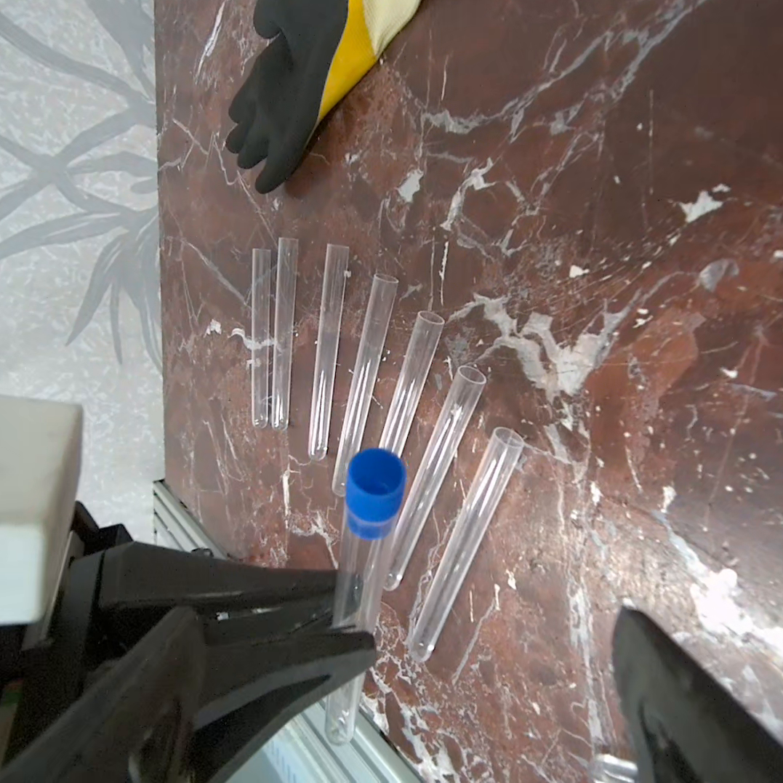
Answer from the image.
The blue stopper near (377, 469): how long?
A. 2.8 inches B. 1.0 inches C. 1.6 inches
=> B.
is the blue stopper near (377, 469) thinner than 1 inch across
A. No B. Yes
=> B.
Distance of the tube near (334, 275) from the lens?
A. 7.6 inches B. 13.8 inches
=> B.
